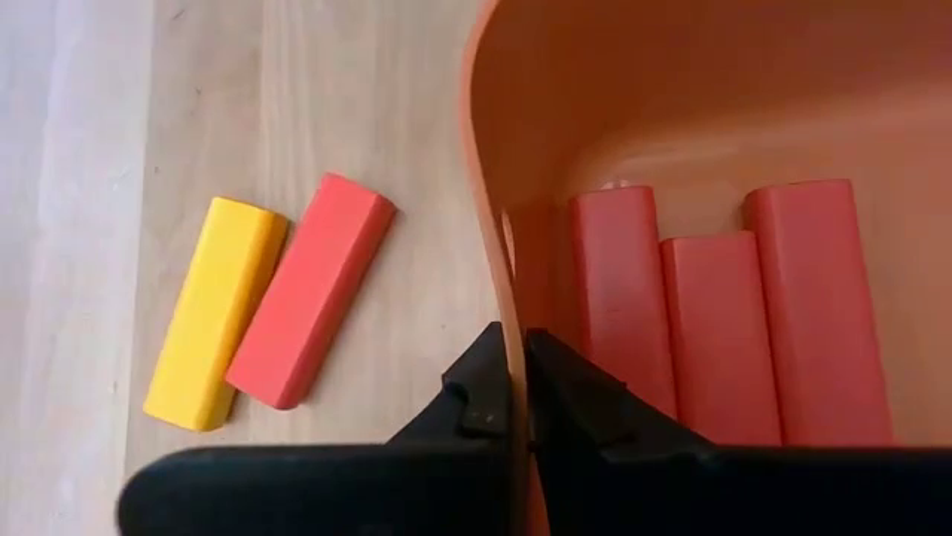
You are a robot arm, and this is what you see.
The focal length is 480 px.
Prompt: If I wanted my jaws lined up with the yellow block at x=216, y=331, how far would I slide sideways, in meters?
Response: Left: 0.09 m.

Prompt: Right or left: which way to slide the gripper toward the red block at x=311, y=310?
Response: Left.

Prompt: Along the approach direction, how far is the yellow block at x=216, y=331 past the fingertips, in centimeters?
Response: ~4 cm.

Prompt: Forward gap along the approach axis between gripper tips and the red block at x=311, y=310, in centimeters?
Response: ~4 cm.

